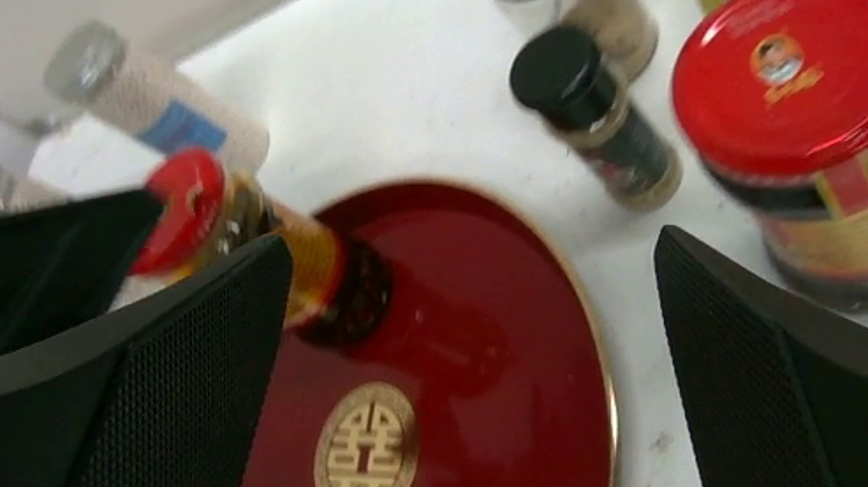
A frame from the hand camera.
The small black-capped spice jar at <564, 79> less wide than 7 centimeters?
Yep.
When you look at this picture and think about how far things are from the camera, which would you say is nearer, the small black-capped spice jar at <564, 79> or the red-capped jar at <798, 87>?
The red-capped jar.
